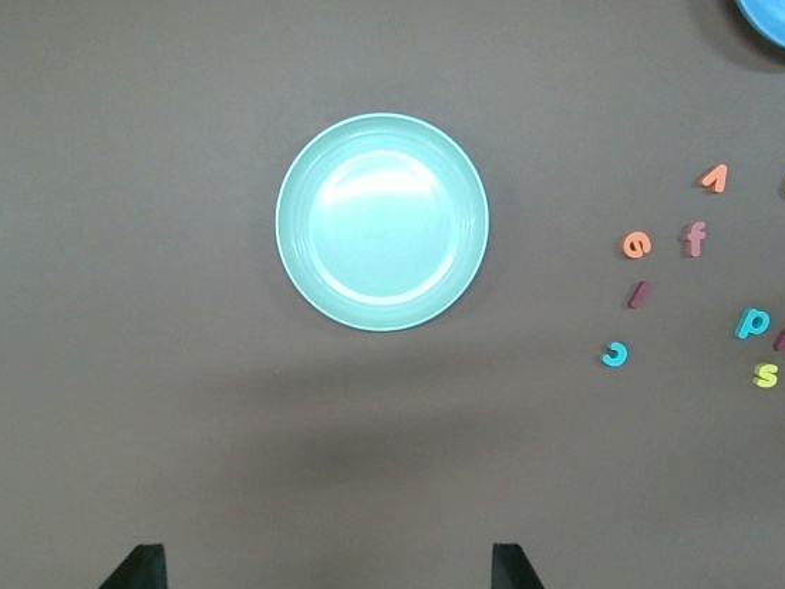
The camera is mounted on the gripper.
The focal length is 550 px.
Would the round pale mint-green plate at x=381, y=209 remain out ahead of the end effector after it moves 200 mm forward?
Yep

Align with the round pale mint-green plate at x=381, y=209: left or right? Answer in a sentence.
Relative to the gripper, the round pale mint-green plate at x=381, y=209 is on the right.

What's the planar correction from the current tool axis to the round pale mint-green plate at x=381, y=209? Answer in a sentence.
Aligning the claw with the round pale mint-green plate at x=381, y=209 in the tool frame takes 25 mm right and 161 mm up.

